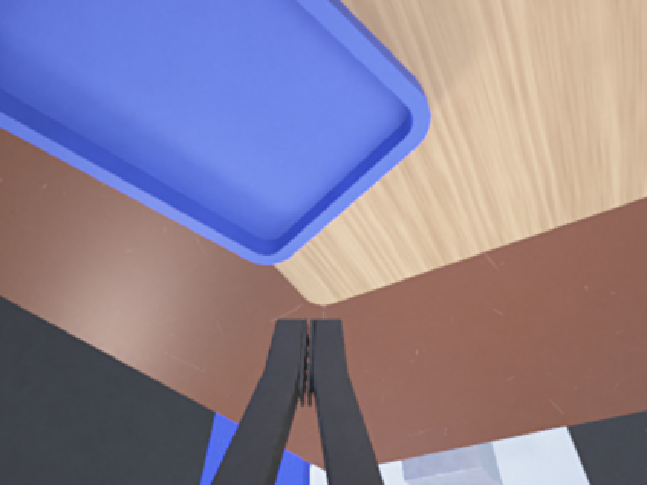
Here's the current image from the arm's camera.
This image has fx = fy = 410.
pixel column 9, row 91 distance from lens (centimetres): 16
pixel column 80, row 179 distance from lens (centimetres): 19
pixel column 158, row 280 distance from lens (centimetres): 24
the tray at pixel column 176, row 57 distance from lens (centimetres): 15
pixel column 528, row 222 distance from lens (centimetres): 20
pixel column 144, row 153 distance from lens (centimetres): 18
